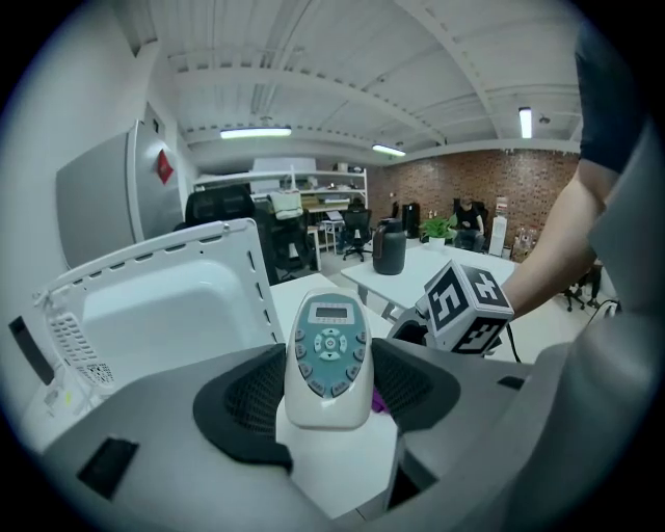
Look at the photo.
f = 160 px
distance from camera to the spot at 321,229 in m? A rough figure will do.

3.6m

I'd like the distance from the camera to the spot at 281,148. I need it in m. A rough figure will do.

3.1m

whether the remote control seen at 329,353 is farther from the viewer than the spot at 205,286
(Y/N)

N

Quick one: depth of the spot at 349,137 in m? A rough figure will do.

3.4m

How far does the spot at 222,191 lie from the point of view of this shot in m? A rough figure will do.

0.7m

